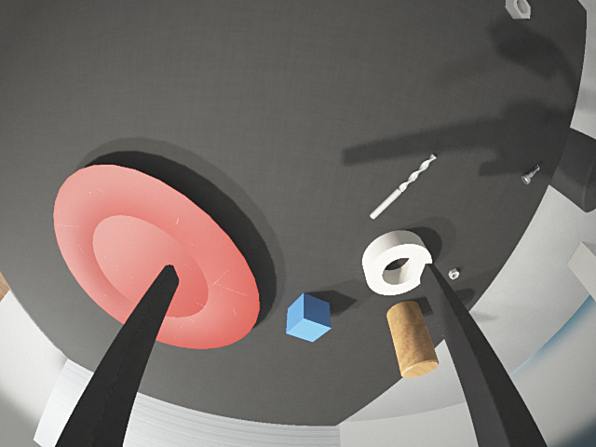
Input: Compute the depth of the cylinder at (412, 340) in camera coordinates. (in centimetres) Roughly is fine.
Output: Depth: 20 centimetres.
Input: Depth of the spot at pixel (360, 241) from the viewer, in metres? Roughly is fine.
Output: The spot at pixel (360, 241) sits about 0.20 metres away.
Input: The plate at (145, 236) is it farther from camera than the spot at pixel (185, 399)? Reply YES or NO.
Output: NO
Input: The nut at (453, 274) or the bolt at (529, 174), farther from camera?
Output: The nut is deeper.
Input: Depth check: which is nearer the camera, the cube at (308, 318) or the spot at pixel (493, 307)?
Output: The cube at (308, 318).
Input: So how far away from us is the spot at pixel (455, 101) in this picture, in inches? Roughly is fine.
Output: About 5 inches.
